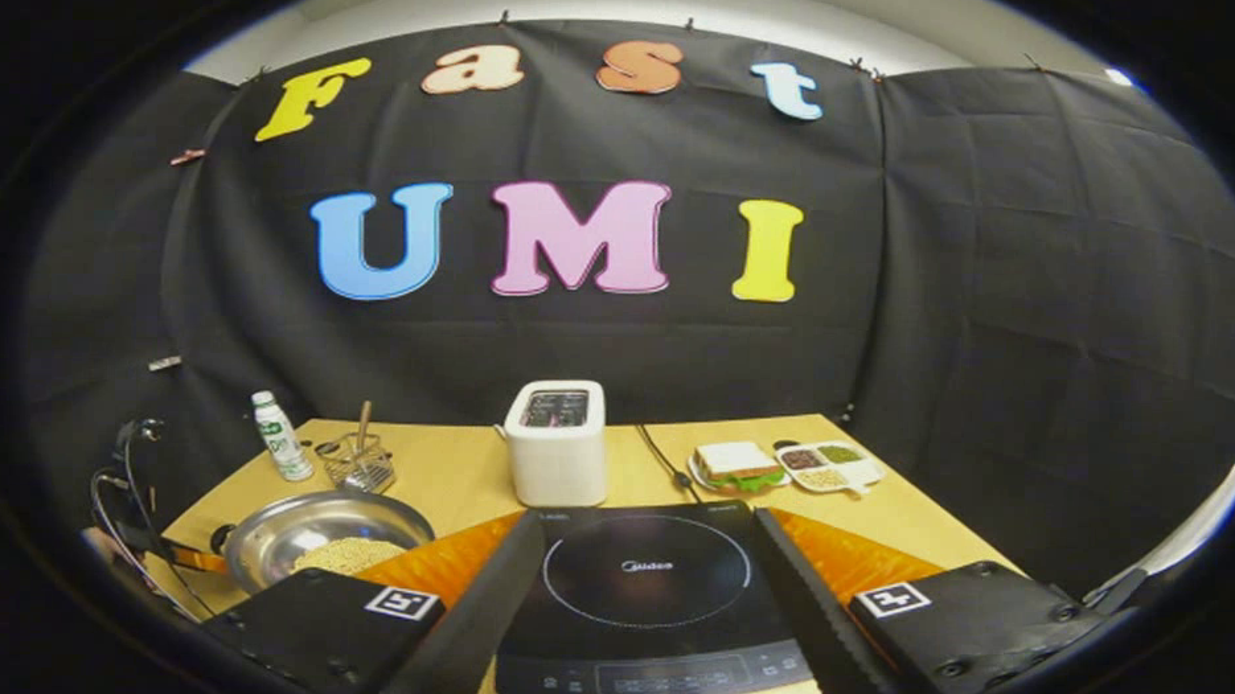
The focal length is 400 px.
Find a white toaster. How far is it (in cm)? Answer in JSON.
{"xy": [556, 443], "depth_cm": 45.9}
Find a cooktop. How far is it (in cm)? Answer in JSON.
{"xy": [644, 599], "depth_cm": 30.6}
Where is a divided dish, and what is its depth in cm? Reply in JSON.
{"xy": [829, 467], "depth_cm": 59.8}
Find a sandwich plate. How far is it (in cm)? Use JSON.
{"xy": [737, 467], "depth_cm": 54.7}
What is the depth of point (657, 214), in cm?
76.9
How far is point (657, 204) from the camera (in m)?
0.76
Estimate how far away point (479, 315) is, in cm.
79.8
